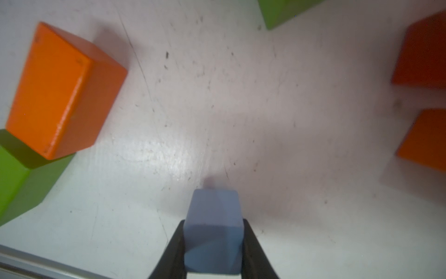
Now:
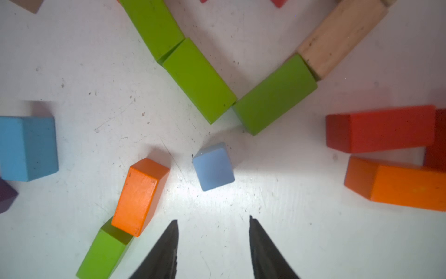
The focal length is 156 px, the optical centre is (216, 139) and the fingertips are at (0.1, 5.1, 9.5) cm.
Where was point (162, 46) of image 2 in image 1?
out of view
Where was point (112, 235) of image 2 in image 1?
[3, 147]
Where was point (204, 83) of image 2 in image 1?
out of view
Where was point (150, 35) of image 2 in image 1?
out of view
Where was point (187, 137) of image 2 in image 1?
[163, 19]
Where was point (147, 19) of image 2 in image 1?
out of view
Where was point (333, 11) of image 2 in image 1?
out of view
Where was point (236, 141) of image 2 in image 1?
[245, 43]
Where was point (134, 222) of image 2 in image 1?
[44, 131]
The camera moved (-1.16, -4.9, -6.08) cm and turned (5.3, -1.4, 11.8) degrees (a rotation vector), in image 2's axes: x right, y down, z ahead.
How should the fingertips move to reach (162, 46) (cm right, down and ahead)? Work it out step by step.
Same point in image 1: out of view, so can't triangulate
Depth ≈ 12.4 cm
Right of the camera ≈ -4.3 cm
Down from the camera ≈ -6.8 cm
Offset = (right, down, depth) - fingertips = (-4.3, -6.8, 12.4) - (0.1, 5.1, 9.5) = (-4.4, -11.9, 2.9) cm
Between the fingers? no
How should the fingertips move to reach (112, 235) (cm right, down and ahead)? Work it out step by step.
Same point in image 1: (3, 147)
Lens distortion: small
Corrected for the turn = (3, 147) rotated by (-5.3, 1.4, -11.8) degrees = (17, 204)
Disparity in x = 17 - 112 = -95 px
Pixels from centre = 17 - 216 = -199 px
Depth = (focal length * move right - pixels from centre * move ahead) / disparity = (156 * (-1.16) - (-199) * (-6.08)) / (-95) = (-180.96 - 1209.92) / (-95) = -1390.88 / (-95) = 14.6 cm
Right of the camera ≈ -9.8 cm
Down from the camera ≈ 8.4 cm
Offset = (right, down, depth) - fingertips = (-9.8, 8.4, 14.6) - (0.1, 5.1, 9.5) = (-9.9, 3.3, 5.1) cm
Between the fingers? no
